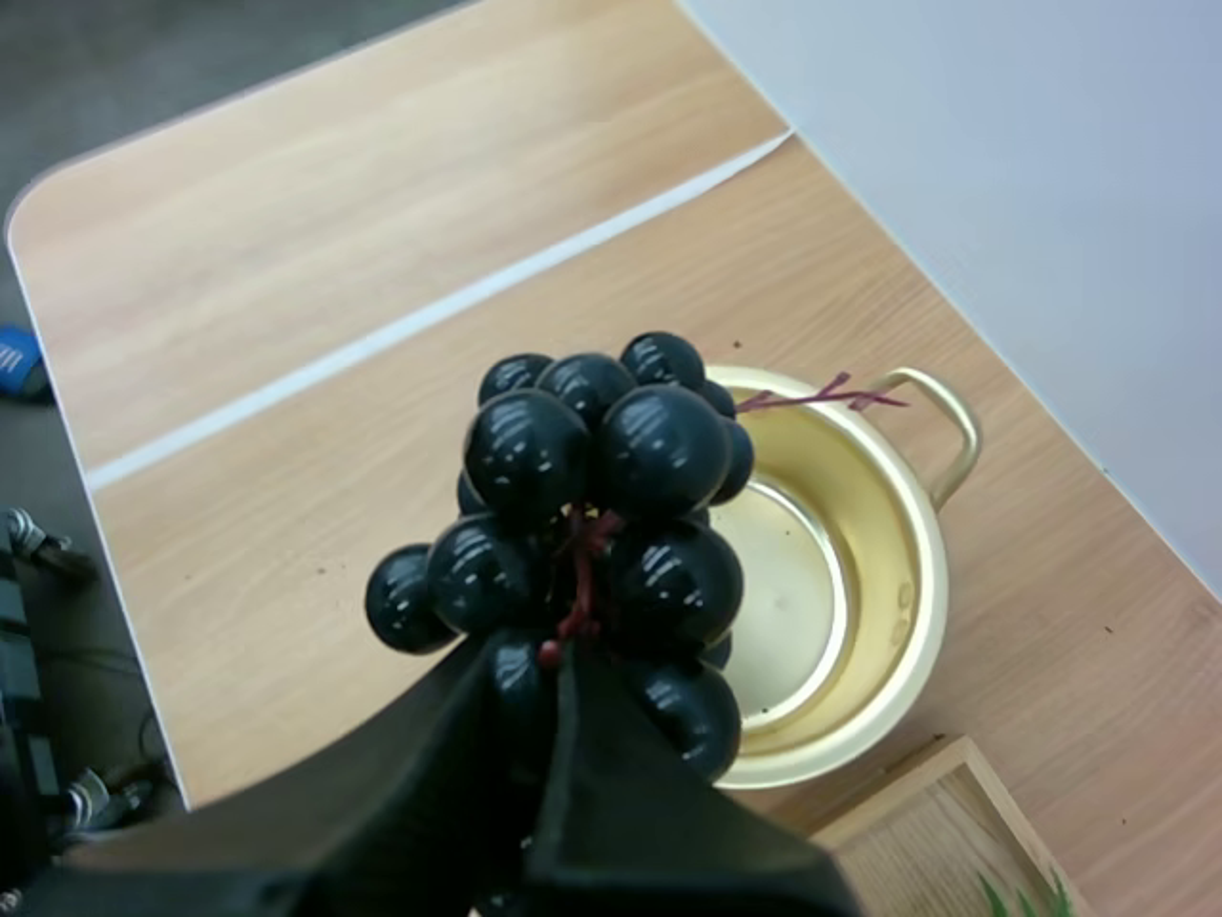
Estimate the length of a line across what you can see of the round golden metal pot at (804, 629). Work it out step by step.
Real span ~ 14.7 cm
Edges: (786, 784), (859, 413)
Span in pixels = sqrt((859 - 786)**2 + (784 - 413)**2) = 378 px
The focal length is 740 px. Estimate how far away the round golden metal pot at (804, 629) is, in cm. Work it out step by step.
Depth = focal length * real span / span in pixels = 740 * 14.7 / 378 = 28.8 cm
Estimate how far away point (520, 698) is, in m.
0.101
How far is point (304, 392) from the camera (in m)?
0.399
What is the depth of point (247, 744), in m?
0.331
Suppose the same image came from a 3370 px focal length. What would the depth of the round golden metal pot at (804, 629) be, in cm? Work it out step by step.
Depth = focal length * real span / span in pixels = 3370 * 14.7 / 378 = 131.1 cm
